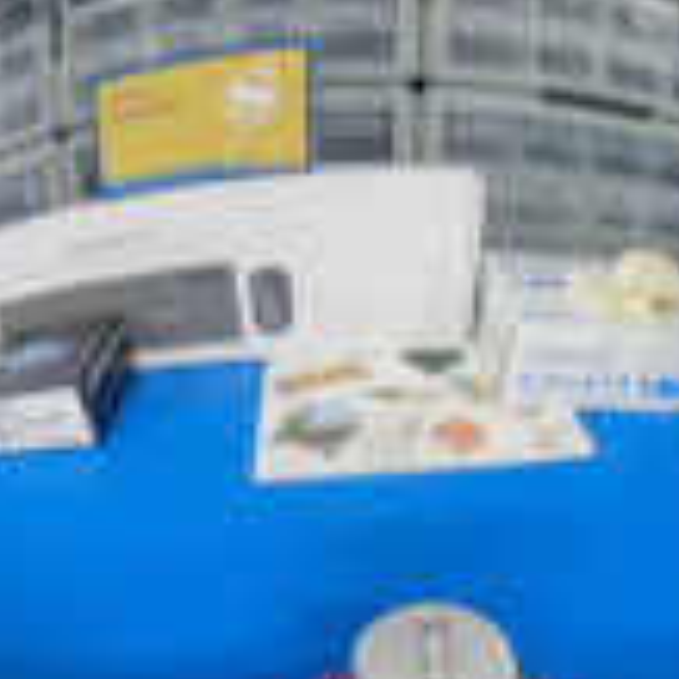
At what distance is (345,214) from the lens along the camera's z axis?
1.194ft

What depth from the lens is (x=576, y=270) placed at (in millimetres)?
362

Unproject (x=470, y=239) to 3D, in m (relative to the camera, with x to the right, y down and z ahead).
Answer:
(0.088, -0.072, 0.372)

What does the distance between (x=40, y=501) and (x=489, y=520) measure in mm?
278

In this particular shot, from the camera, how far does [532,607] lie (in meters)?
0.218

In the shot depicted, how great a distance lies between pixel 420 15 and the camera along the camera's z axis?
1.158ft

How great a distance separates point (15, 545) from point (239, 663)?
171 mm

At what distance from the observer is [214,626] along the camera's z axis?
0.222 metres

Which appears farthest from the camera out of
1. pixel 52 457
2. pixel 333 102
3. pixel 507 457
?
pixel 333 102

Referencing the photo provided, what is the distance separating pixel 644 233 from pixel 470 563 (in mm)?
350

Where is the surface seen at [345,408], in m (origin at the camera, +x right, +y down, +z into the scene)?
(0.004, 0.044, 0.358)

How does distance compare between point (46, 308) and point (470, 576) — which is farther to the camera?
point (46, 308)

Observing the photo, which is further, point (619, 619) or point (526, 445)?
point (526, 445)

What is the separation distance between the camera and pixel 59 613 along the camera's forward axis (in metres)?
0.229

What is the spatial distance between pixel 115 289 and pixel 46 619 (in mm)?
239

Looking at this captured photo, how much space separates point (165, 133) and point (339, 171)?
12.1 cm

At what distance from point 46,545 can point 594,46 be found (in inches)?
20.09

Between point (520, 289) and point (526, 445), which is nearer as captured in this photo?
point (526, 445)

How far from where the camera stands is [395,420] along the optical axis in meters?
0.345

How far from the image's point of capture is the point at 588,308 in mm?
333

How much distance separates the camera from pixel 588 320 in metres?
0.321

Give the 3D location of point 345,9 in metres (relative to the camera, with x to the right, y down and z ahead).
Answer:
(-0.007, -0.250, 0.348)

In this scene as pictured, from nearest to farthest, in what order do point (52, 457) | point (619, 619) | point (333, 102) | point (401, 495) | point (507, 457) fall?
point (619, 619)
point (401, 495)
point (507, 457)
point (52, 457)
point (333, 102)
